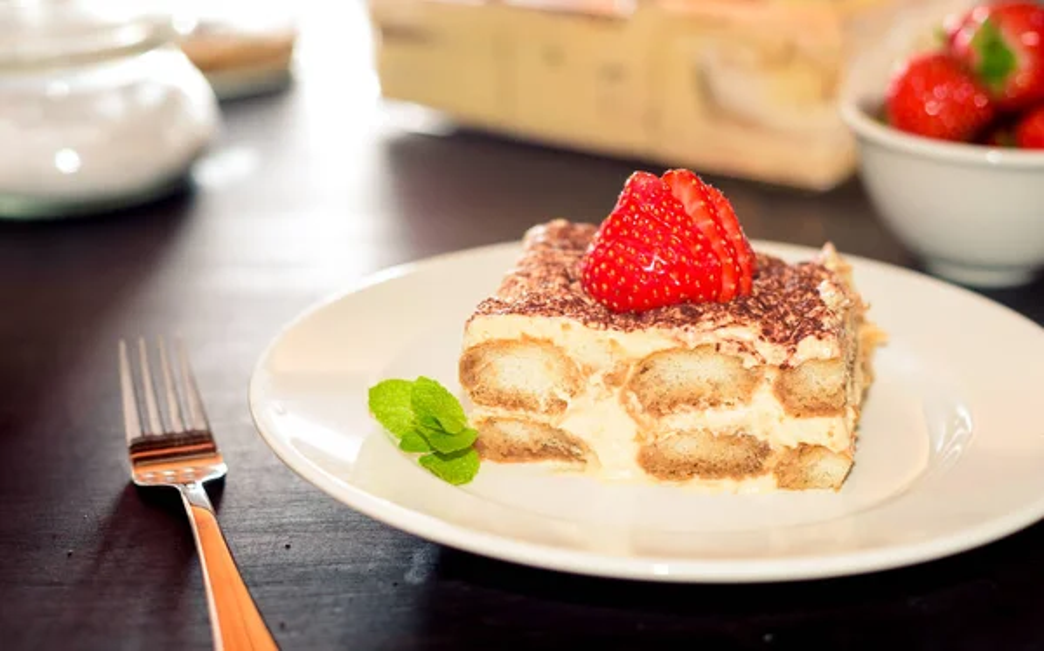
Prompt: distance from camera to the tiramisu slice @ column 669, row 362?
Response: 40.7 cm.

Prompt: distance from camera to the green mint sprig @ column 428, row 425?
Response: 40.2 cm.

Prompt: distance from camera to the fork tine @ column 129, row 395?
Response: 43.7 cm.

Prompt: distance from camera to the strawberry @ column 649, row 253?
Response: 40.7 cm.

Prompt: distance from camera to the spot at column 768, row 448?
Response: 40.9 cm.

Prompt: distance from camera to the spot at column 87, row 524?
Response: 40.4 cm.

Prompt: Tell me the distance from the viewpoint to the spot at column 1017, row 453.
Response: 39.2 cm.

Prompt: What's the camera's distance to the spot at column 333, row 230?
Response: 58.2 cm.

